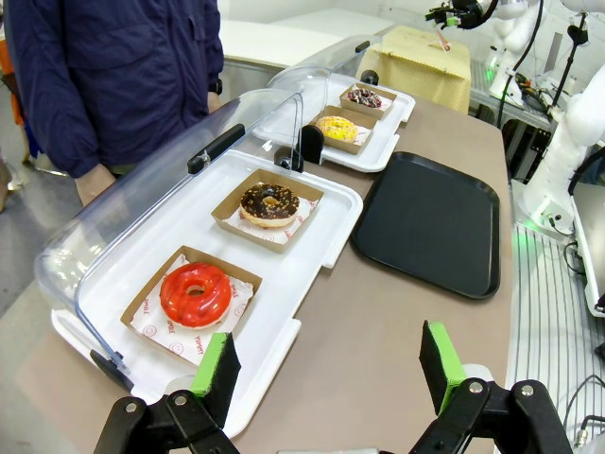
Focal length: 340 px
The chocolate donut at (269, 205) measures 9 cm across.
The vector from the yellow donut at (337, 128) to the chocolate donut at (269, 205) has a length of 31 cm.
The depth at the chocolate donut at (269, 205) is 53 cm.
Seen from the camera, the black tray at (429, 221) lies at a depth of 60 cm.
The distance of the black tray at (429, 221) from the red-iced donut at (190, 307) is about 44 cm.
